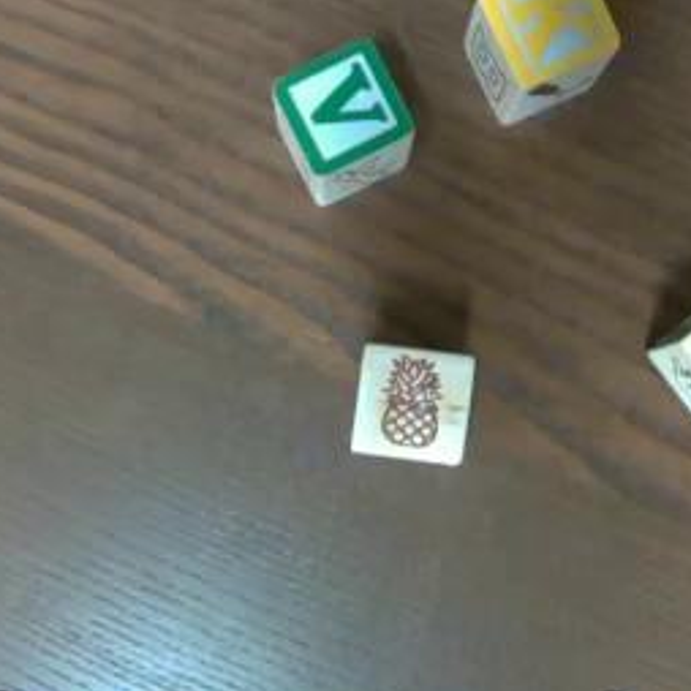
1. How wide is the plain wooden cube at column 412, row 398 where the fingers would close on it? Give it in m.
0.030 m
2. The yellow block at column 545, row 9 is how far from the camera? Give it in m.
0.236 m
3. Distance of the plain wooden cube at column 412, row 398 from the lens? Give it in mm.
237 mm
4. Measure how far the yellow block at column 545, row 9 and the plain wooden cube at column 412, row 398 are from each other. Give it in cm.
11.1 cm
